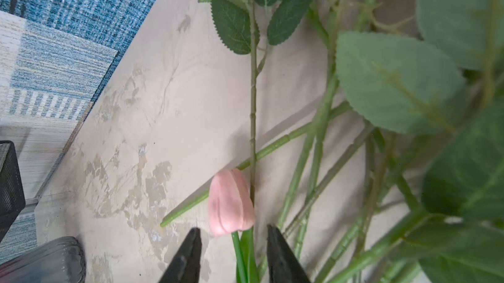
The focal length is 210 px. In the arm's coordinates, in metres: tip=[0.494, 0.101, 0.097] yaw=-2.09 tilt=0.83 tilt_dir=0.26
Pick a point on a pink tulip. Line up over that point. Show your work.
Pink tulip: pixel (230, 200)
Going straight down, the gripper lands at: (294, 203)
Gap right in the image ≈ -0.027 m
Gap up in the image ≈ 0.007 m
Image right, in the arm's axes = (cos(yaw), sin(yaw)) = (cos(-2.09), sin(-2.09)) = (-0.496, -0.868)
Image up, in the arm's axes = (-sin(yaw), cos(yaw)) = (0.868, -0.496)
Move = gap right × image right + gap up × image up = -0.027 × (-0.496, -0.868) + 0.007 × (0.868, -0.496) = (0.019, 0.020) m
Goal = tip + move = (0.494, 0.101) + (0.019, 0.020) = (0.513, 0.121) m
Distance to move = √(0.019² + 0.020²) = 0.028 m
Lined up already (within 0.02 m)? 0.028 ≥ 0.02, so no
